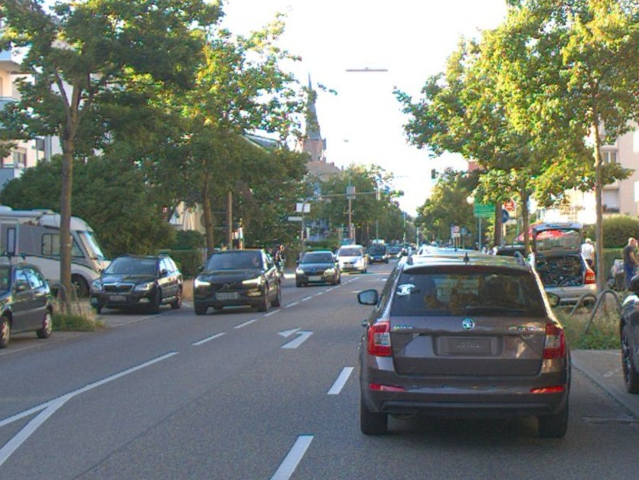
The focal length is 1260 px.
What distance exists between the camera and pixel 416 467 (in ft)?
29.3

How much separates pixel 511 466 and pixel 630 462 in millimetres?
905

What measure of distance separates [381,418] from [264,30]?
3651cm

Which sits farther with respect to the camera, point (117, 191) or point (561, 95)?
point (117, 191)

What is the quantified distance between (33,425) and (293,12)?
3269cm

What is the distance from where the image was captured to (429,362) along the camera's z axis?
9.41 m

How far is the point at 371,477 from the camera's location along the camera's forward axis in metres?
8.69

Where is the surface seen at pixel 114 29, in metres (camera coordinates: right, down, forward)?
(-4.52, -4.47, 28.67)

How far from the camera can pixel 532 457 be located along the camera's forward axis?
939cm

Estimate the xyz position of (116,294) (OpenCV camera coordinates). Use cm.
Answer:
(-512, 131, 3265)

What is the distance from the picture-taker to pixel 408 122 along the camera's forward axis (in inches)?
2148

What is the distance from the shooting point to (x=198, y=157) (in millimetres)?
40018

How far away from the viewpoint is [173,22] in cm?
2510

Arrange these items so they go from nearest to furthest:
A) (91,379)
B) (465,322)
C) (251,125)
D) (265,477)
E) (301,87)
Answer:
(265,477) → (465,322) → (91,379) → (301,87) → (251,125)

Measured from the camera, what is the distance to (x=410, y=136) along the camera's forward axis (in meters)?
52.5

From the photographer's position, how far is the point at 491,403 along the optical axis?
30.4 feet

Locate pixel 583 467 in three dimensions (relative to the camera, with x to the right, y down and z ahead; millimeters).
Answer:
(1878, 1547, 8833)

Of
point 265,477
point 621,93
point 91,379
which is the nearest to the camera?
point 265,477

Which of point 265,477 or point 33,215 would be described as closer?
point 265,477

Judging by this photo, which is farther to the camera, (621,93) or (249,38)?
(249,38)

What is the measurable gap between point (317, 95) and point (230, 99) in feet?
9.48

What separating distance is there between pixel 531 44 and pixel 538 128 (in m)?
1.42

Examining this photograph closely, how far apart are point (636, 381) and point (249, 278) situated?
20.3 meters
